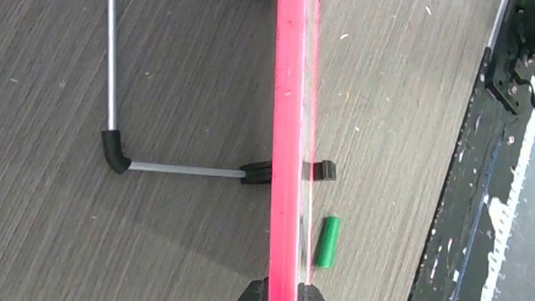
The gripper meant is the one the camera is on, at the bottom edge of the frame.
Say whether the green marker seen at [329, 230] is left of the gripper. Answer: No.
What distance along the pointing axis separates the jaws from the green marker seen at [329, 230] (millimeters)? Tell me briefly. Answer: 191 mm more.
